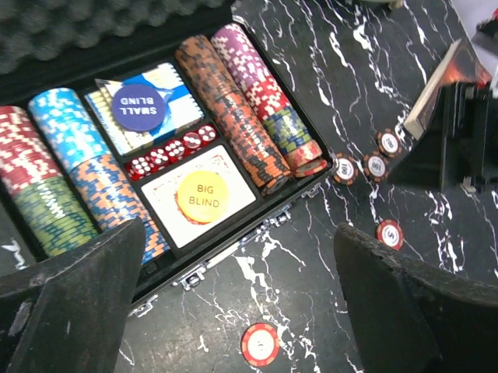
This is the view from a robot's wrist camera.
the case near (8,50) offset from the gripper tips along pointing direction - 17 centimeters
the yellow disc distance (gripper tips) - 16 centimeters
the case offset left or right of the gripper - 18 centimeters to the left
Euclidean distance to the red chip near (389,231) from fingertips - 33 centimeters
